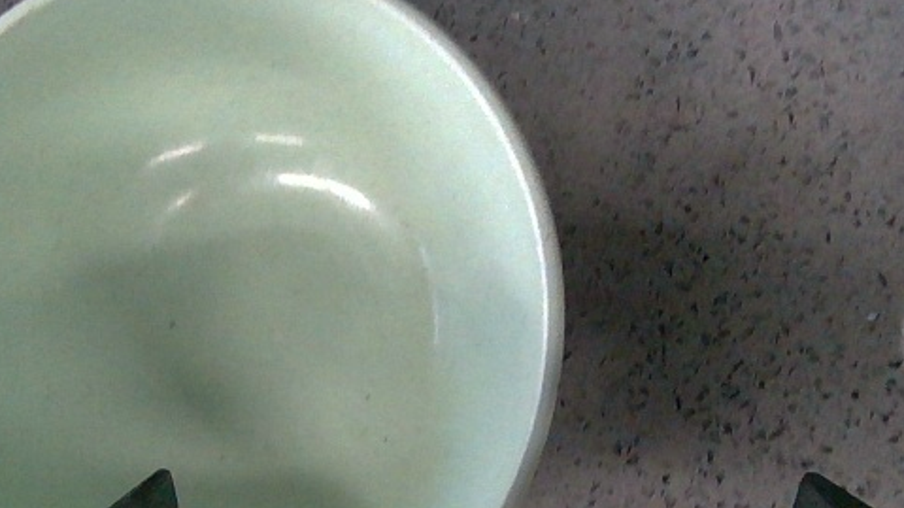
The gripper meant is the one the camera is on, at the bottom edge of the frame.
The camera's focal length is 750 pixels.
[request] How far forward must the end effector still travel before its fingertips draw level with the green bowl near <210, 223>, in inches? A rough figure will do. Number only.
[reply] 4
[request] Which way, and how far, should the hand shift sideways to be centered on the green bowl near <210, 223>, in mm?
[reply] 55 left
